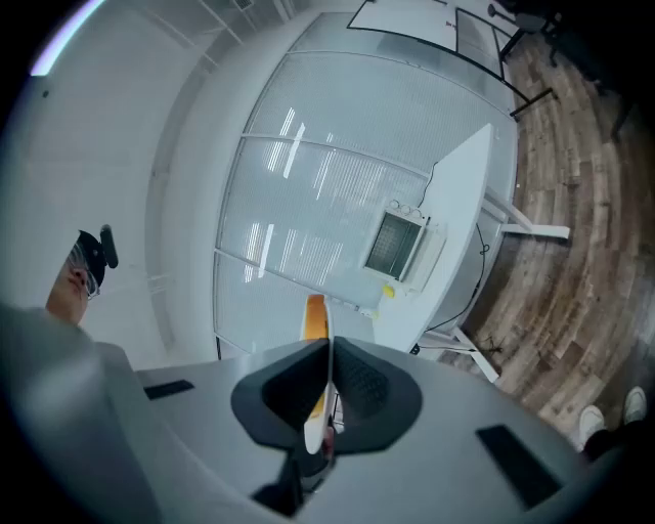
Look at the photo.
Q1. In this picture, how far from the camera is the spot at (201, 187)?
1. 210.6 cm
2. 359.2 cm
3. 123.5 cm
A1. 3.

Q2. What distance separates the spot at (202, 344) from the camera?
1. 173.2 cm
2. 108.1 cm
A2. 1.

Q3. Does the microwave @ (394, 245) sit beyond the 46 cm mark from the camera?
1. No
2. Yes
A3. 2.

